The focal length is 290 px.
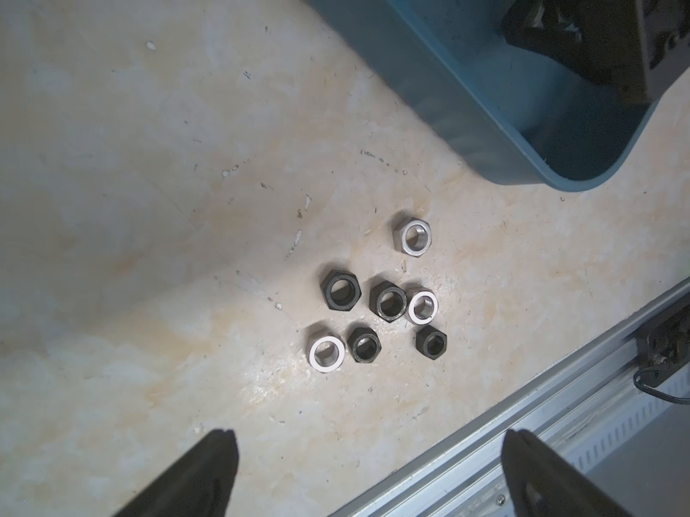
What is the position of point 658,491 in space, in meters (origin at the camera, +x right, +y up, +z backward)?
(0.405, -0.281, -0.334)

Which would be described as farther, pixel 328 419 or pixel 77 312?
pixel 328 419

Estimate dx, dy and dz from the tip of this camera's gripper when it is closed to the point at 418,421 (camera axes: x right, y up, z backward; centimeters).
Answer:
(5.4, -6.8, -13.3)

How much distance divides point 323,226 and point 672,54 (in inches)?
6.70

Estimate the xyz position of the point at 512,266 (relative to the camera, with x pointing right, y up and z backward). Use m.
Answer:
(0.139, -0.007, -0.232)

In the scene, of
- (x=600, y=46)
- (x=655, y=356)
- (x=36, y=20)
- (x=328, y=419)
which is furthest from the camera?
(x=655, y=356)

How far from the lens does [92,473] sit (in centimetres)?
17.0

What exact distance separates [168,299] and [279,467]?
0.428ft

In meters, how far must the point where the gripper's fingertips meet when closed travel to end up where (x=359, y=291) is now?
0.100

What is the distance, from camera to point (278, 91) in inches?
6.81

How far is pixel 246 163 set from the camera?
0.173 m

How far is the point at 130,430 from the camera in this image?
17.2cm

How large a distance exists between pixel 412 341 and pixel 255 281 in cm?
12.1

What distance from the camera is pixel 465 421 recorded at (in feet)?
0.783

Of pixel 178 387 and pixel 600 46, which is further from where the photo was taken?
pixel 178 387

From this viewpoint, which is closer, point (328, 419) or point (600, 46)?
point (600, 46)

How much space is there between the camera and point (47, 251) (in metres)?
0.154

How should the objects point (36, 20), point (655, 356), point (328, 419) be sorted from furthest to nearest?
point (655, 356) → point (328, 419) → point (36, 20)

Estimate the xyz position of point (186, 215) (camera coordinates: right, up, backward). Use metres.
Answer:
(-0.088, 0.022, -0.168)

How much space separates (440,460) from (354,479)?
7.6cm

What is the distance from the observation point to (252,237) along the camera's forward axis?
17.8 centimetres

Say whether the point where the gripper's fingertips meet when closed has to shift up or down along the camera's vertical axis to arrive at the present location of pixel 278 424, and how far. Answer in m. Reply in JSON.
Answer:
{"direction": "down", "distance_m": 0.051}

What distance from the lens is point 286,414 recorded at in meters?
0.196

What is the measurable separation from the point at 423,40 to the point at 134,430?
24.3cm

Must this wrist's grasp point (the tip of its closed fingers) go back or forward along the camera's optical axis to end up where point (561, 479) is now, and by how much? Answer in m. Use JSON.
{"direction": "back", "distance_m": 0.029}

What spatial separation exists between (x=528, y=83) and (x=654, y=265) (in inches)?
9.19

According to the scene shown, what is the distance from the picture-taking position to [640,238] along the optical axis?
0.884 ft
